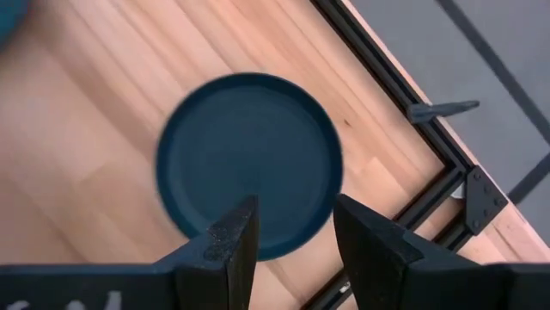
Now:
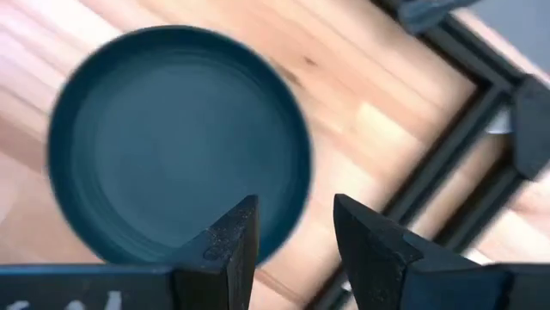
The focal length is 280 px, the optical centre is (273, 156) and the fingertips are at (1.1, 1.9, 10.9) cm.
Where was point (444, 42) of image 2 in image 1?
[430, 133]
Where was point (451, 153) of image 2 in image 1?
[426, 205]
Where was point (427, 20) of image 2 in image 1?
[422, 117]
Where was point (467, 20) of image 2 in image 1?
[444, 124]
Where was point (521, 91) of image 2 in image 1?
[470, 174]
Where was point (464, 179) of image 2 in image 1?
[430, 226]
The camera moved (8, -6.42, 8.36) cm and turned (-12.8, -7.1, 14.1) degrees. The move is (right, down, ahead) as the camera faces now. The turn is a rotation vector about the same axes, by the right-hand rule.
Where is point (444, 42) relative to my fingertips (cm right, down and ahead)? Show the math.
Match in image 1: (430, 133)
Lens distortion: small
Corrected for the turn = (430, 133) rotated by (12.8, 7.1, -14.1) degrees = (471, 14)
Parallax in y = 14 - 42 = -28 px
Pixels from centre = 14 - 156 = -142 px
Depth = (focal length × move down - pixels from centre × move ahead) / parallax = (280 × (-6.42) - (-142) × 8.36) / (-28) = (-1797.6 - (-1187.12)) / (-28) = -610.48 / (-28) = 21.8 cm
Right of the camera ≈ 13.5 cm
Down from the camera ≈ -9.0 cm
Offset = (right, down, depth) - fingertips = (13.5, -9.0, 21.8) - (1.1, 1.9, 10.9) = (12.4, -10.9, 10.9) cm
Would closing now pinch that exact spot? no
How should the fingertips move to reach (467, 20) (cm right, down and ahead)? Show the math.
Match in image 1: (444, 124)
Lens distortion: small
Corrected for the turn = (444, 124) rotated by (12.8, 7.1, -14.1) degrees = (487, -2)
Parallax in y = -2 - 20 = -22 px
Pixels from centre = -2 - 156 = -158 px
Depth = (focal length × move down - pixels from centre × move ahead) / parallax = (280 × (-6.42) - (-158) × 8.36) / (-22) = (-1797.6 - (-1320.88)) / (-22) = -476.72 / (-22) = 21.7 cm
Right of the camera ≈ 15.2 cm
Down from the camera ≈ -10.8 cm
Offset = (right, down, depth) - fingertips = (15.2, -10.8, 21.7) - (1.1, 1.9, 10.9) = (14.1, -12.7, 10.8) cm
Would closing now pinch that exact spot? no
